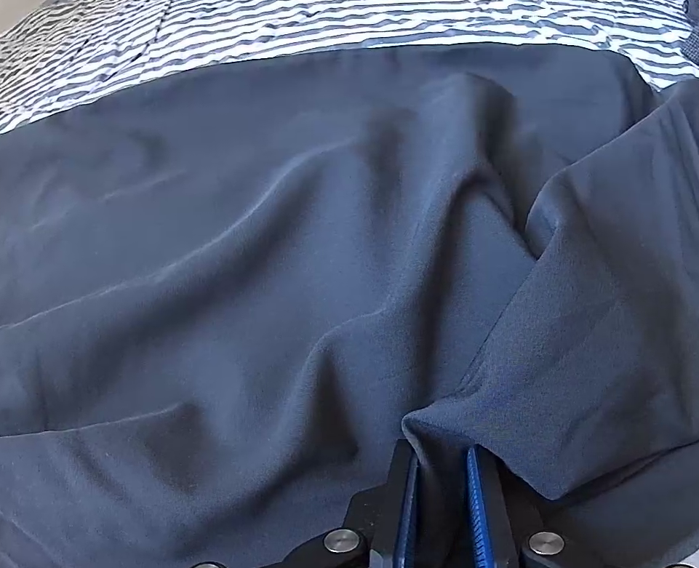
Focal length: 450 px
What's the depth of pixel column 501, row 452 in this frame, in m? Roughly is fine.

0.10

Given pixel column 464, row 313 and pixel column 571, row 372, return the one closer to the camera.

pixel column 571, row 372

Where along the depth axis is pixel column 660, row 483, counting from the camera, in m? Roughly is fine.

0.11

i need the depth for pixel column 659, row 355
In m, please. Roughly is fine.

0.12

